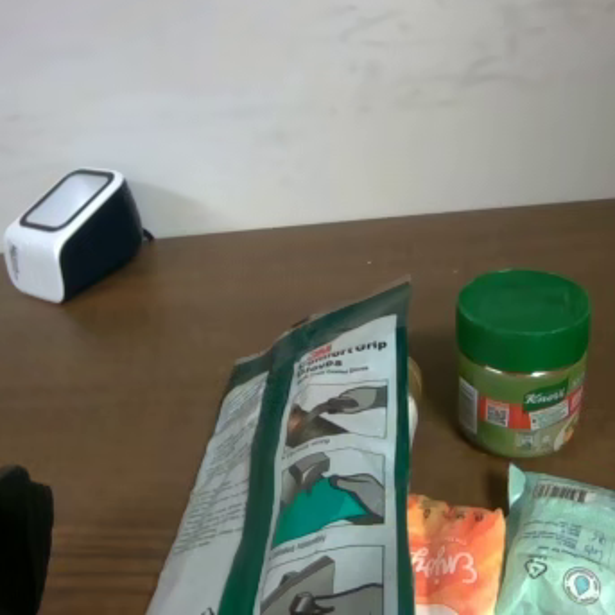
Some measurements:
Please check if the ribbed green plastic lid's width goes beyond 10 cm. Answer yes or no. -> No
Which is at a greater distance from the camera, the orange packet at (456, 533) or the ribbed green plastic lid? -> The ribbed green plastic lid
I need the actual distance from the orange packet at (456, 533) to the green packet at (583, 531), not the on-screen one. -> 5.0 cm
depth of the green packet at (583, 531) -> 23.1 cm
